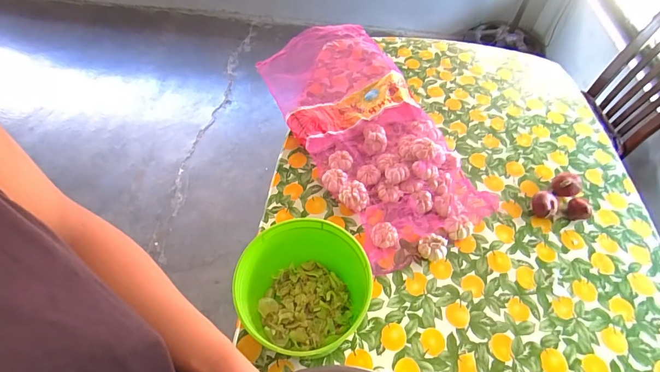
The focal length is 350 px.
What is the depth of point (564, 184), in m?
0.822
